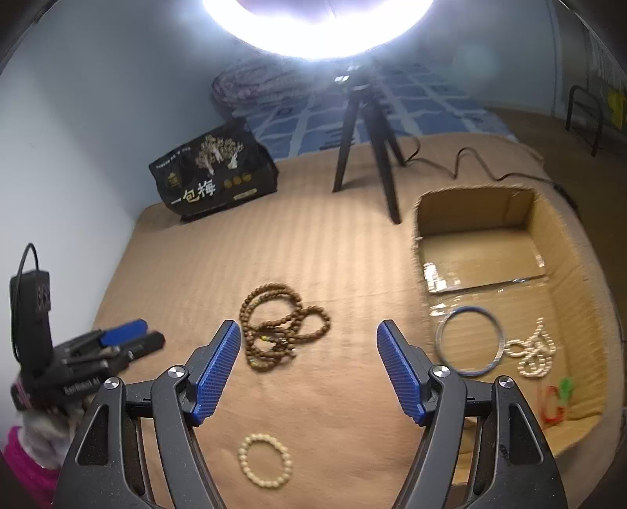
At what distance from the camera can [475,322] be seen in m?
0.184

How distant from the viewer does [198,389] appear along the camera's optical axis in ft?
0.218

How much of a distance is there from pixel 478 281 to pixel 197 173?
464 millimetres

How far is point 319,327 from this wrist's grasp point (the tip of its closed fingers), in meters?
0.122

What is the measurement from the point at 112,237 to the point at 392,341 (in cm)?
69.6

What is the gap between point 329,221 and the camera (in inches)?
13.19

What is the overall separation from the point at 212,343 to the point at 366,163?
1.269 feet

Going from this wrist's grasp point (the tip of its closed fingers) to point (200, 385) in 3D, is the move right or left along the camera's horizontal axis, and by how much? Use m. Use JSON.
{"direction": "left", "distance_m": 0.038}

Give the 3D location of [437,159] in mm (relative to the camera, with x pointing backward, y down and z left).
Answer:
(-342, -171, -218)

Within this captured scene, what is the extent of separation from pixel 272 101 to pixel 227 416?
3.536 ft

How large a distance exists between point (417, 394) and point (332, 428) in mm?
158

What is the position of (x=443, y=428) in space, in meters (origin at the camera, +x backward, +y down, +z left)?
(-0.046, 0.046, -0.036)

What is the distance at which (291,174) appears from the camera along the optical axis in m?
0.440

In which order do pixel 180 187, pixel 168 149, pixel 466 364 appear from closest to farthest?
1. pixel 466 364
2. pixel 180 187
3. pixel 168 149

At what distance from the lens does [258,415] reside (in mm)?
204

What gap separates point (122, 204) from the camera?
0.517 metres

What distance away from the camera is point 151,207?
576mm

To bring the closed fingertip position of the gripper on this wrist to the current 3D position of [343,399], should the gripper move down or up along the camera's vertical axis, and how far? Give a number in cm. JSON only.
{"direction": "down", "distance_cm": 9.1}

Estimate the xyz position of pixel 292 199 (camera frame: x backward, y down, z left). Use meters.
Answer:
(-0.394, -0.102, 0.027)

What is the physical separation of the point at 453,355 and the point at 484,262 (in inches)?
4.24

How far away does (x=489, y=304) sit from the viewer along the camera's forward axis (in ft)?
0.613

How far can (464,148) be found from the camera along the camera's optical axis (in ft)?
1.090

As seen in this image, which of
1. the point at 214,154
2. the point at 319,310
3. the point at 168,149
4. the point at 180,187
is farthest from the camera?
the point at 168,149

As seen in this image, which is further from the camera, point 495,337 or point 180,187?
point 180,187

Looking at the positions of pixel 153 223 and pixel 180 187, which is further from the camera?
pixel 153 223

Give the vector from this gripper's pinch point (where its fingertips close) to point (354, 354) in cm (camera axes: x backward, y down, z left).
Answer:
(-8.7, 5.4, -4.3)

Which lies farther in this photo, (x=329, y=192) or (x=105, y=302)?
(x=105, y=302)
